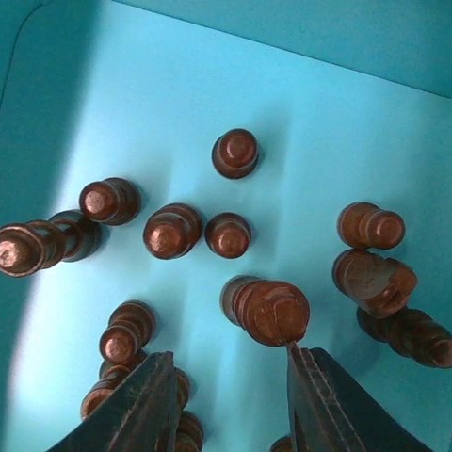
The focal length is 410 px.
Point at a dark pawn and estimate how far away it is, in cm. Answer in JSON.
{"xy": [109, 197], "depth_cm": 11.3}
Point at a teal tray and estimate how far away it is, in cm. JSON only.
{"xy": [406, 101], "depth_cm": 14.0}
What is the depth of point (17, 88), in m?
0.134
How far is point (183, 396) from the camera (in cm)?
13.7
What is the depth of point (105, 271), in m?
0.139
